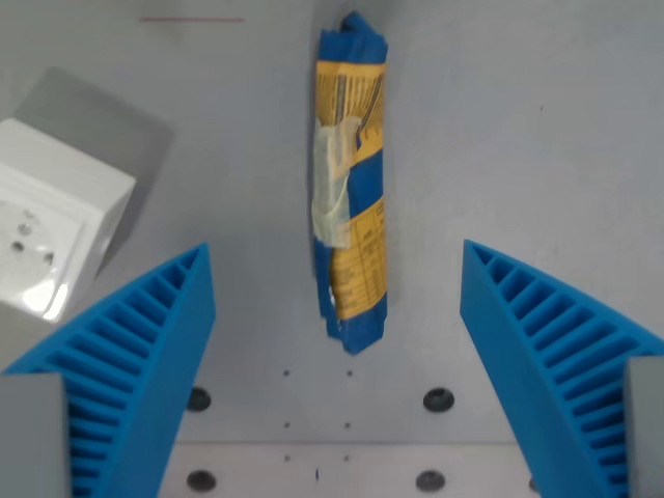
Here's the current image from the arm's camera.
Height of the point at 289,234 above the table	0.0 centimeters
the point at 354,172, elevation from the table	2.7 centimeters
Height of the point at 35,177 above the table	4.4 centimeters
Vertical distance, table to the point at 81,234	4.9 centimeters
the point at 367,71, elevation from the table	3.7 centimeters
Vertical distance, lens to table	29.7 centimeters
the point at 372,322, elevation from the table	2.9 centimeters
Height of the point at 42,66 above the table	0.0 centimeters
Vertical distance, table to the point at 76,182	3.2 centimeters
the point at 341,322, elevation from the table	3.5 centimeters
